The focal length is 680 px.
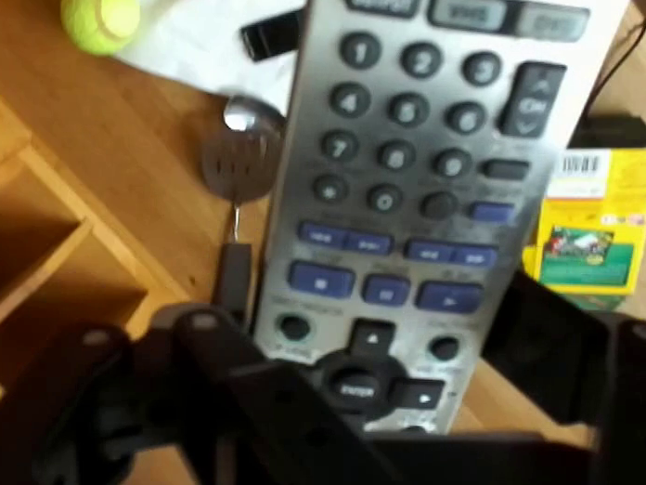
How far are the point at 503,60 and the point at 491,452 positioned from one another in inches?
2.43

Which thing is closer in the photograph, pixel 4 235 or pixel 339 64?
pixel 339 64

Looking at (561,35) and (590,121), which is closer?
(561,35)

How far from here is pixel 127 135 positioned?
60.0 cm

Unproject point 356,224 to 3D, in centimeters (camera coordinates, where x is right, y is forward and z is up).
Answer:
(0.6, 13.1, 0.4)

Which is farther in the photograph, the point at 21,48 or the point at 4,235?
the point at 21,48

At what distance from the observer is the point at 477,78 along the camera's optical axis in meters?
0.117

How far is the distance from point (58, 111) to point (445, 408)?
0.541 metres

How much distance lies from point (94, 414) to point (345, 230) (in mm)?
57

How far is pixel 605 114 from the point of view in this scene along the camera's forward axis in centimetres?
54.4

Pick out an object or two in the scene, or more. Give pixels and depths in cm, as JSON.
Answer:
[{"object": "remote control", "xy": [410, 103], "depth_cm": 11.9}]

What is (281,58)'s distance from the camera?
1.776ft

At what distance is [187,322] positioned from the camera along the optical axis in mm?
122

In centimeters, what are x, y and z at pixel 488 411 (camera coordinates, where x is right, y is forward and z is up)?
(15.9, 70.5, -16.4)

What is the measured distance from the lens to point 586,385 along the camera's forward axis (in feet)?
0.344

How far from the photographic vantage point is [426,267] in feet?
0.447

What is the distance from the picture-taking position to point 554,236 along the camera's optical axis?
52.9 cm
